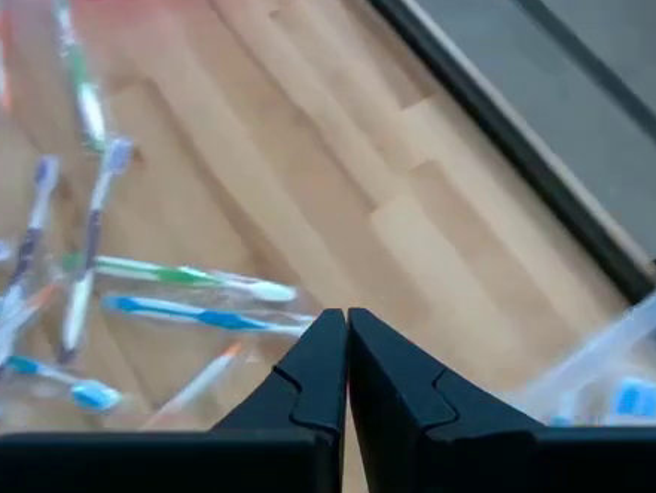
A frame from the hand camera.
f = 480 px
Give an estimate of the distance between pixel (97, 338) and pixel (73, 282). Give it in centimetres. 4.9 centimetres
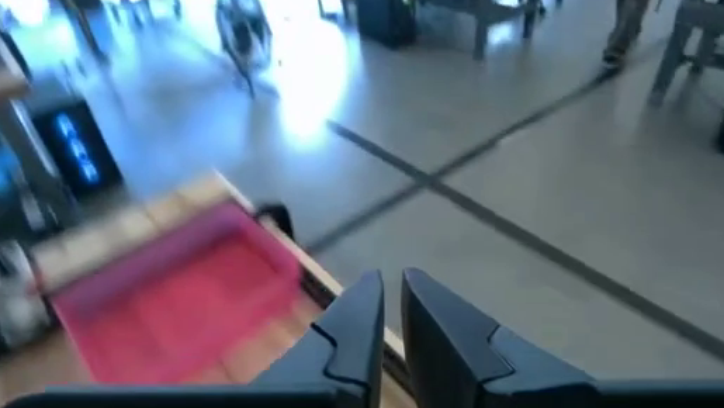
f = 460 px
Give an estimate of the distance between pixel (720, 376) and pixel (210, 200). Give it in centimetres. 155.2 centimetres
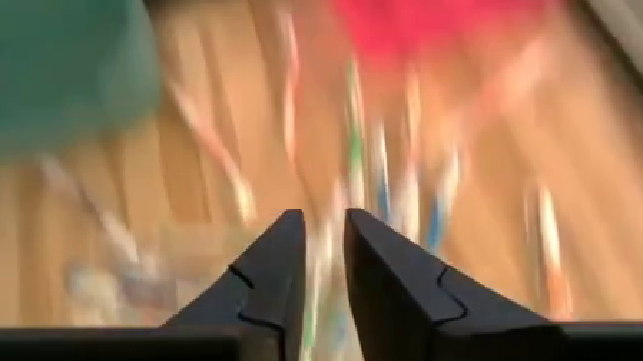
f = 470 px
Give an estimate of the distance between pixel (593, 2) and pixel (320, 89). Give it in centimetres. 31.4 centimetres
